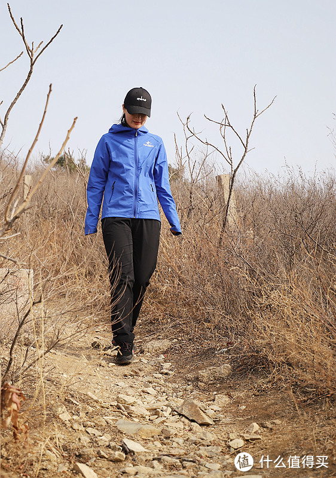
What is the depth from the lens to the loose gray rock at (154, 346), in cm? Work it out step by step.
Edges: (141, 348), (171, 343)
True size parallel to the image plane ≈ 26.4 cm
Apparent size = sqrt((171 - 141)^2 + (348 - 343)^2) = 30 px
Focal length ≈ 470 px
Distance = focal length * true size / apparent size = 470 * 26.4 / 30 = 413.6 cm
